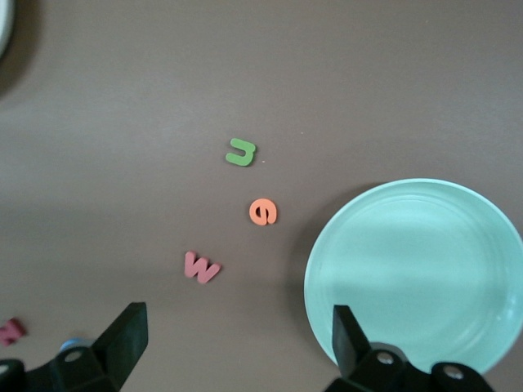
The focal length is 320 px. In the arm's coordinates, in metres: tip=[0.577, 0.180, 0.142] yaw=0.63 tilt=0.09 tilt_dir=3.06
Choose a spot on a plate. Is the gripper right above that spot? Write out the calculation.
Plate: at (417, 269)
Spot straight below the gripper: (261, 249)
Error right in the image ~ 0.148 m
Error up in the image ~ -0.019 m
Image right, in the arm's axes = (cos(yaw), sin(yaw)) = (cos(0.63), sin(0.63)) = (0.808, 0.589)
Image up, in the arm's axes = (-sin(yaw), cos(yaw)) = (-0.589, 0.808)
Move = error right * image right + error up * image up = 0.148 * (0.808, 0.589) + (-0.019) * (-0.589, 0.808) = (0.131, 0.072) m
Target = tip + move = (0.577, 0.180) + (0.131, 0.072) = (0.708, 0.252) m
Length of the move = sqrt(0.131**2 + 0.072**2) = 0.149 m
Lined up (within 0.02 m)? 0.149 >= 0.02, so no
